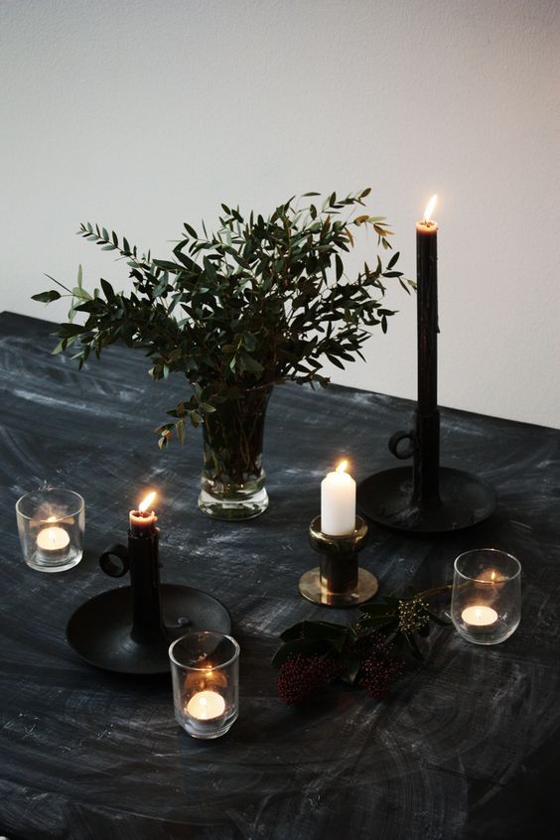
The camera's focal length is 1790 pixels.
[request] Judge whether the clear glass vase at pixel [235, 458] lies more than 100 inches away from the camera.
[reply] no
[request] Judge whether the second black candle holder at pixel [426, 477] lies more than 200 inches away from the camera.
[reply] no
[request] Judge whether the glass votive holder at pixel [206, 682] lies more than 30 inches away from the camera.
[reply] yes
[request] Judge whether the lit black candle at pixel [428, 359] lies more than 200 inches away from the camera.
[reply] no
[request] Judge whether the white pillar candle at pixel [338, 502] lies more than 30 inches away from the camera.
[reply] yes
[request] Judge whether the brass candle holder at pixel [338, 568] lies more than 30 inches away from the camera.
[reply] yes
